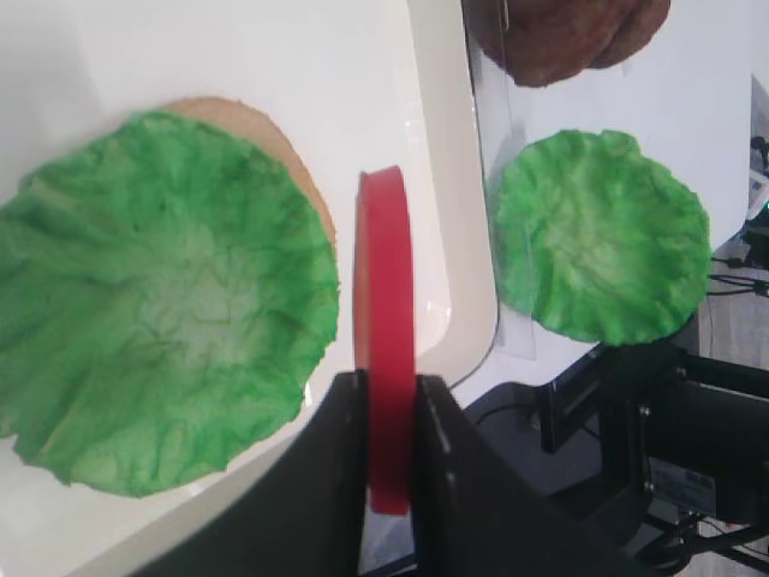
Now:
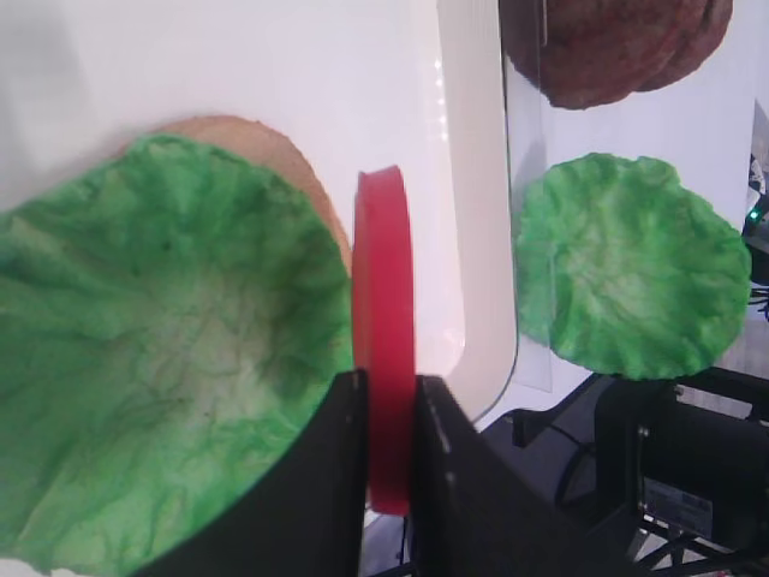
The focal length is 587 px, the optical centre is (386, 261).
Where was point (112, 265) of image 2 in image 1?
[115, 220]
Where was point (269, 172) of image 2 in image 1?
[250, 145]
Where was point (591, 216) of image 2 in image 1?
[565, 190]
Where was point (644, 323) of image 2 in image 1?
[620, 291]
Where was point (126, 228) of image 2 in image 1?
[126, 190]
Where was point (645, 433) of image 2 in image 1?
[647, 412]
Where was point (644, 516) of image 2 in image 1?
[651, 498]
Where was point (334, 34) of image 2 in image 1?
[309, 29]
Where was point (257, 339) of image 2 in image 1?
[246, 293]
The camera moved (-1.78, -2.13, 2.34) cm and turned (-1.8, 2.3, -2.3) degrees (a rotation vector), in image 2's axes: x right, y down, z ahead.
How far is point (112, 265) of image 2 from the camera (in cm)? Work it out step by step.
Same point in image 1: (115, 220)
Lens distortion: small
Corrected for the turn = (115, 220) rotated by (1.8, -2.3, 2.3) degrees = (87, 189)
Shift in y = 189 - 265 = -76 px
Pixels from centre = 189 - 261 = -72 px
Depth = (focal length * move down - pixels from centre * move ahead) / shift = (587 * (-2.13) - (-72) * 2.34) / (-76) = (-1250.31 - (-168.48)) / (-76) = -1081.83 / (-76) = 14.2 cm
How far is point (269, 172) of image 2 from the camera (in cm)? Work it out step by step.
Same point in image 1: (250, 145)
Lens distortion: small
Corrected for the turn = (250, 145) rotated by (1.8, -2.3, 2.3) degrees = (229, 118)
Shift in y = 118 - 172 = -54 px
Pixels from centre = 118 - 261 = -143 px
Depth = (focal length * move down - pixels from centre * move ahead) / shift = (587 * (-2.13) - (-143) * 2.34) / (-54) = (-1250.31 - (-334.62)) / (-54) = -915.69 / (-54) = 17.0 cm
